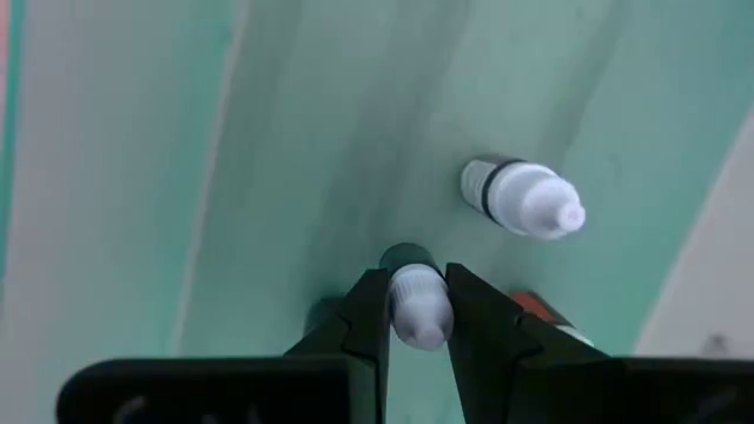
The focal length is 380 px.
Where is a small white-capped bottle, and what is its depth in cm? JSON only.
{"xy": [514, 189], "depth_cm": 9.1}
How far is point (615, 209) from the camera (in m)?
0.136
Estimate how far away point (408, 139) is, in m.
0.120
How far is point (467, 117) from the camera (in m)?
0.121
